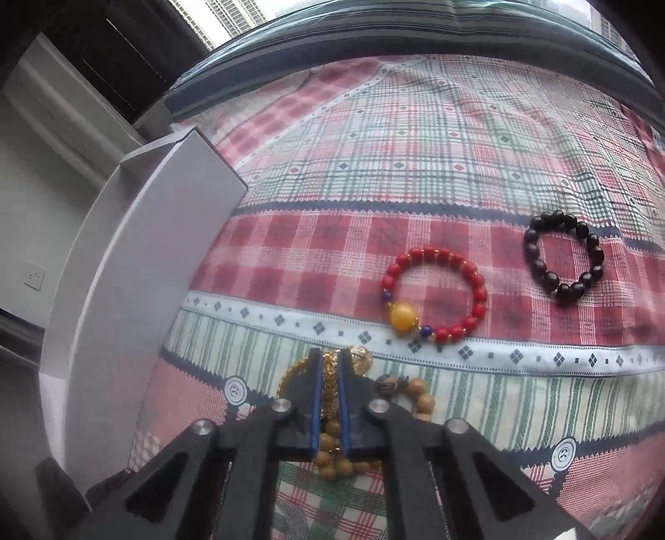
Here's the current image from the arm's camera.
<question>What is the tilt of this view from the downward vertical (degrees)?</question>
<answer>31 deg</answer>
